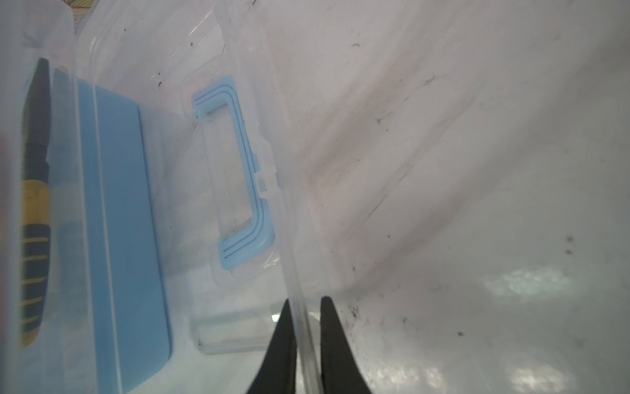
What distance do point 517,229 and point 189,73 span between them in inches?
9.66

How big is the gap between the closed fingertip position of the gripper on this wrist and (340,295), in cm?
3.6

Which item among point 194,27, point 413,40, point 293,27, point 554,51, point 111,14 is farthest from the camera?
point 111,14

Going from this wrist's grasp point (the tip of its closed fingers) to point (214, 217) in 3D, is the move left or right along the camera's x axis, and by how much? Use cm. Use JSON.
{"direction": "left", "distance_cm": 7.0}

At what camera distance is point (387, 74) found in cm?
11.7

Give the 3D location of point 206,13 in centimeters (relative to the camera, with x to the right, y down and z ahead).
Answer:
(-8.6, -13.9, 19.0)

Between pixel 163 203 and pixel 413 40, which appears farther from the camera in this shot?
pixel 163 203

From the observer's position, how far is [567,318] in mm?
83

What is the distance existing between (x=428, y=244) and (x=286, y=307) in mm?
71

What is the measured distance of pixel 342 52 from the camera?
5.11 inches

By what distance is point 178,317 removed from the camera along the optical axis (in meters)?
0.185

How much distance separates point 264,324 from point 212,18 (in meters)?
0.227

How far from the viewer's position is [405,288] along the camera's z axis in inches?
4.27

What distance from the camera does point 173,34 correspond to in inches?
8.40

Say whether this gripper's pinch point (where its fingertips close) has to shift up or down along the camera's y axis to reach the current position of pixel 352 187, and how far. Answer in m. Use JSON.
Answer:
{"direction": "up", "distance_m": 0.050}

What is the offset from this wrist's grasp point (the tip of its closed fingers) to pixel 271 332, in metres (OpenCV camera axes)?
(-0.022, 0.039, 0.050)

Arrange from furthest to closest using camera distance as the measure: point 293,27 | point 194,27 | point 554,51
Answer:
point 194,27
point 293,27
point 554,51

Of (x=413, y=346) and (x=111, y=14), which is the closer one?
(x=413, y=346)

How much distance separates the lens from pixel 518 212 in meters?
0.090

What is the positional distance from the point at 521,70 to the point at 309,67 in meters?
0.104

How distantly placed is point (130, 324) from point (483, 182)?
238mm

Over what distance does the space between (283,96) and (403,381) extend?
0.163 meters

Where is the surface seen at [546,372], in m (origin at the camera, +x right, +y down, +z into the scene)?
(0.092, 0.067, 0.085)

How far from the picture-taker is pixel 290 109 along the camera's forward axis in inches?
5.70

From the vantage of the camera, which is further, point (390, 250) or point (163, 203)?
point (163, 203)

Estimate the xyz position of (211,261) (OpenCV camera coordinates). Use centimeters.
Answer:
(-7.4, 5.5, 17.1)

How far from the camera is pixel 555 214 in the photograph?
85 millimetres
